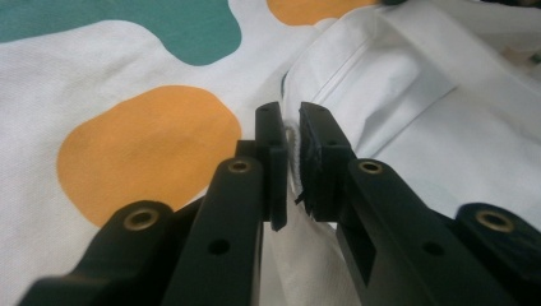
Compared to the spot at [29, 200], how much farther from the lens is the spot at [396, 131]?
About 6.6 cm

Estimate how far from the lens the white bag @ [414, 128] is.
About 20.3 cm

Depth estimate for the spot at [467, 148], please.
About 20.9 cm

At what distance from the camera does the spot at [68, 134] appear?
About 14.1 cm

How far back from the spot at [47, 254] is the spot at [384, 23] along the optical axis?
About 6.8 cm

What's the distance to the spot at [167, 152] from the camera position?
About 15.4 cm

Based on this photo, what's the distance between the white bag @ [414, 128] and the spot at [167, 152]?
About 17.1 cm

